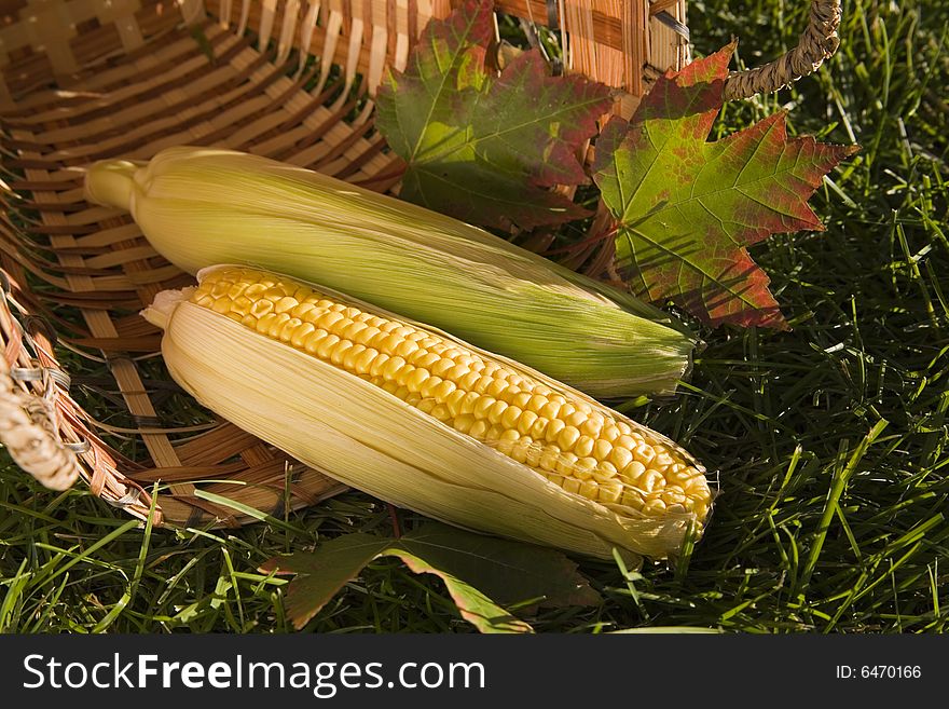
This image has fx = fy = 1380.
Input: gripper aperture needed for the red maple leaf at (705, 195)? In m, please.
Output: About 0.09 m, judging by the image.
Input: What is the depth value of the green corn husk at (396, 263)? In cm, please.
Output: That's 49 cm.
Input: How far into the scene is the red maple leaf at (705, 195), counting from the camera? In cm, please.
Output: Roughly 48 cm.
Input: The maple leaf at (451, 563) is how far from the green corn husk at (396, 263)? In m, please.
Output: approx 0.11 m
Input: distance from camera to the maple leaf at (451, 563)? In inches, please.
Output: About 17 in.
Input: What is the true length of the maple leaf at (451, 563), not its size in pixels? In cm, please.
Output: Maybe 11 cm.
